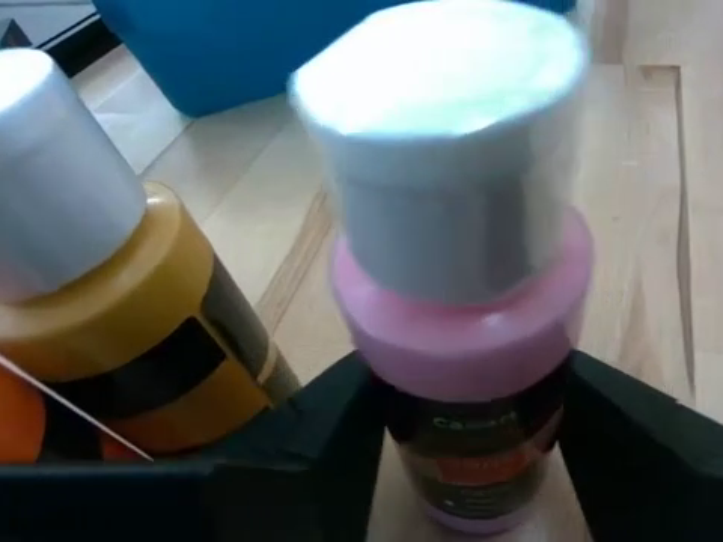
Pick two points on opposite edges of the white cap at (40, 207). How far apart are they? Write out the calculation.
Physical span ≈ 3.0 cm
Opposite edges: (40, 51), (40, 294)
Apparent span = 294 − 51 = 243 px
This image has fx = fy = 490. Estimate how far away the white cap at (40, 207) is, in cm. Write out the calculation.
Depth = focal length × physical span / apparent span = 490 × 3.0 / 243 = 6.0 cm
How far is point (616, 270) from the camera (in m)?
0.15
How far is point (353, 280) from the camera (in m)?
0.07
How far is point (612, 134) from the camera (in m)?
0.19
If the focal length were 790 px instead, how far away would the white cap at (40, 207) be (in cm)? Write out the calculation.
Depth = focal length × physical span / apparent span = 790 × 3.0 / 243 = 9.8 cm
